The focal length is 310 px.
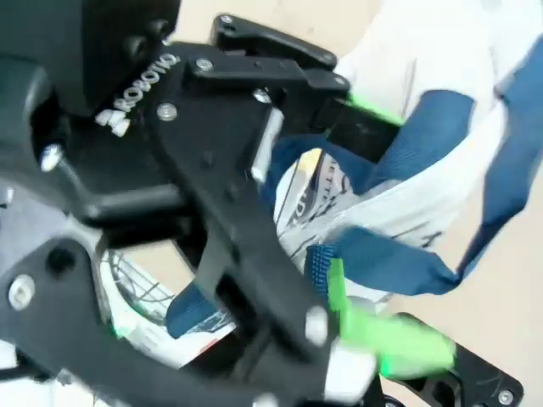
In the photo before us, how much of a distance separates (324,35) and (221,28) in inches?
11.13

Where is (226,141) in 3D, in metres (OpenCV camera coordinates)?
(-0.012, -0.021, 0.089)

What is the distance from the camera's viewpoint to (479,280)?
0.310 meters

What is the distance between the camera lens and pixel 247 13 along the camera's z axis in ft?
1.214

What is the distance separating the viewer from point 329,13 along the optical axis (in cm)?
34.1

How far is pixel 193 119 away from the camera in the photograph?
3.47 inches

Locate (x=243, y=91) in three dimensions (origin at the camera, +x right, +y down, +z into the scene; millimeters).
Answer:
(-8, -43, 103)

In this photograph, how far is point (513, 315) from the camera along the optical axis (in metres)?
0.296

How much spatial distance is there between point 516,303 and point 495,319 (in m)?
0.037

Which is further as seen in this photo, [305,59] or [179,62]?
[305,59]

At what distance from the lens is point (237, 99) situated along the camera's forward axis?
0.329 feet

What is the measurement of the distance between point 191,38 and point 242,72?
1.233ft

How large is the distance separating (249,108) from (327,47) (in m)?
0.312

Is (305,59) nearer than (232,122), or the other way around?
(232,122)

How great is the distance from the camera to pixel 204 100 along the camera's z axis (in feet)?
0.309

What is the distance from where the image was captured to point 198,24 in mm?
389

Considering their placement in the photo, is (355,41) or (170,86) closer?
(170,86)
